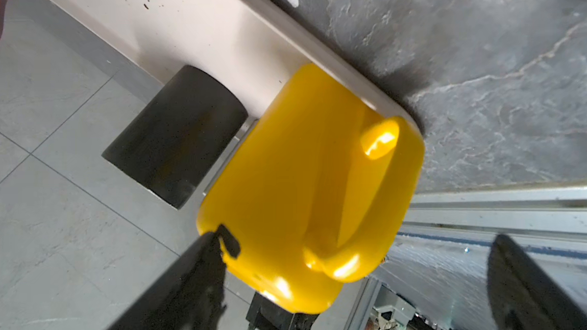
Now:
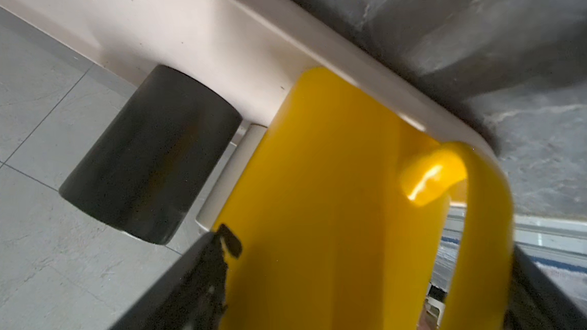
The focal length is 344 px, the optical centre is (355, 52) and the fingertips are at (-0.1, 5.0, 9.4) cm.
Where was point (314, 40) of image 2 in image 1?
[304, 42]
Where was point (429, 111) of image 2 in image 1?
[376, 95]
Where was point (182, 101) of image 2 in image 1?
[200, 95]
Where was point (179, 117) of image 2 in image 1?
[198, 106]
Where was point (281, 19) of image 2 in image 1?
[283, 26]
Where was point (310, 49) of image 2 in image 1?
[303, 49]
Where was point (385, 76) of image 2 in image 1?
[347, 68]
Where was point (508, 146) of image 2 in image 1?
[427, 122]
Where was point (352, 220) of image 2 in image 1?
[330, 158]
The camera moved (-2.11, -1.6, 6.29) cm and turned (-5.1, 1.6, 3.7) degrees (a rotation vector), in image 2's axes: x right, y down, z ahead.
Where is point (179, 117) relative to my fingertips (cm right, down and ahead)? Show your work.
Same point in image 1: (198, 106)
Lens distortion: small
With the camera's turn undone = (198, 106) rotated by (5.1, -1.6, -3.7) degrees = (191, 86)
Parallax in y = 86 - 117 = -31 px
Pixels from centre = 86 - 52 = 34 px
Depth = (focal length × move down - pixels from centre × move ahead) / parallax = (344 × (-1.6) - 34 × 6.29) / (-31) = (-550.4 - 213.86) / (-31) = -764.26 / (-31) = 24.7 cm
Right of the camera ≈ -12.6 cm
Down from the camera ≈ 4.3 cm
Offset = (right, down, depth) - fingertips = (-12.6, 4.3, 24.7) - (-0.1, 5.0, 9.4) = (-12.5, -0.7, 15.3) cm
Between the fingers? no
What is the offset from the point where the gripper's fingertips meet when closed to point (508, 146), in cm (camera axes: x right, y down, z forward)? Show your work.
Same point in image 1: (427, 122)
Lens distortion: small
With the camera's turn undone = (427, 122) rotated by (5.1, -1.6, -3.7) degrees = (419, 86)
Parallax in x = 419 - 508 = -89 px
Pixels from centre = 419 - 355 = 64 px
Depth = (focal length × move right - pixels from centre × move ahead) / parallax = (344 × (-2.11) - 64 × 6.29) / (-89) = (-725.84 - 402.56) / (-89) = -1128.4 / (-89) = 12.7 cm
Right of the camera ≈ 5.7 cm
Down from the camera ≈ 3.2 cm
Offset = (right, down, depth) - fingertips = (5.7, 3.2, 12.7) - (-0.1, 5.0, 9.4) = (5.8, -1.8, 3.3) cm
Between the fingers? no
